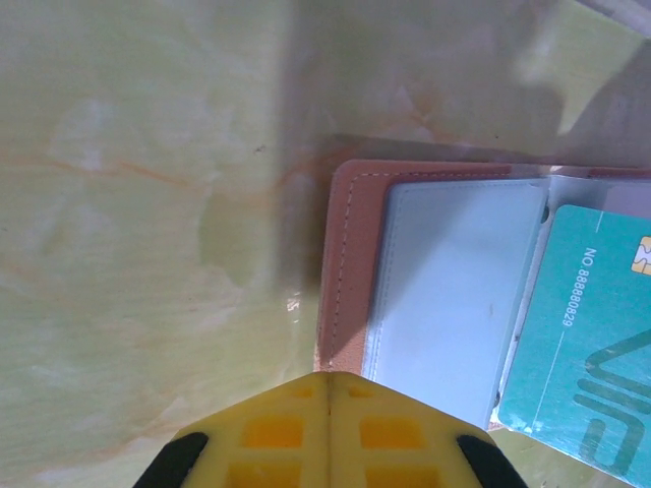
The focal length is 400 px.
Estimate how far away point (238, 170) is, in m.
0.08
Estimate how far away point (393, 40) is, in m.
0.09
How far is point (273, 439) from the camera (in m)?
0.07
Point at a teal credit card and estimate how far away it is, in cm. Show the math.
Position in the image: (577, 395)
Endpoints: (574, 206), (574, 455)
Size in pixels = 455 − 206 = 249 px
True size ≈ 7.5 cm
Depth = focal length × true size / size in pixels = 400 × 7.5 / 249 = 12.0 cm
